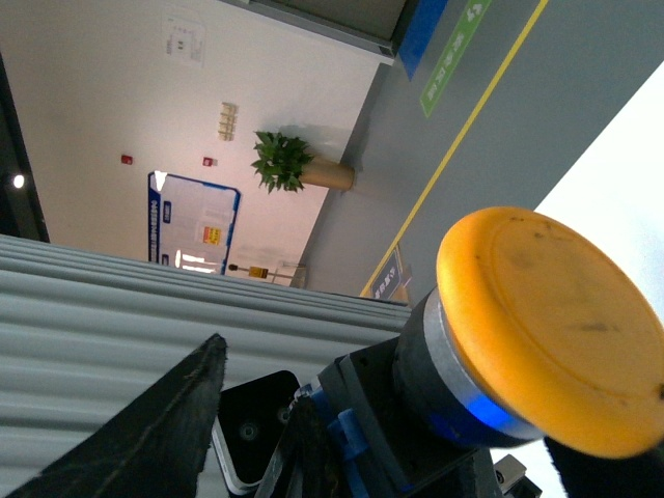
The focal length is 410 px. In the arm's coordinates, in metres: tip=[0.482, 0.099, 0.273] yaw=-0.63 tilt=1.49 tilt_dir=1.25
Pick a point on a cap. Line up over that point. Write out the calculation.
Cap: at (550, 323)
Going straight down, the gripper lands: right of the image
Gap right in the image ≈ 0.047 m (measured in the arm's xy plane; from this camera angle, the point appears left of the landing spot)
Gap up in the image ≈ -0.020 m
Image right, in the arm's axes = (cos(yaw), sin(yaw)) = (cos(-0.63), sin(-0.63)) = (0.808, -0.589)
Image up, in the arm's axes = (-sin(yaw), cos(yaw)) = (0.589, 0.808)
Move = gap right × image right + gap up × image up = 0.047 × (0.808, -0.589) + (-0.020) × (0.589, 0.808) = (0.026, -0.044) m
Goal = tip + move = (0.482, 0.099) + (0.026, -0.044) = (0.508, 0.055) m
Length of the move = √(0.026² + (-0.044)²) = 0.051 m
Already lined up (within 0.02 m)? 0.051 ≥ 0.02, so no
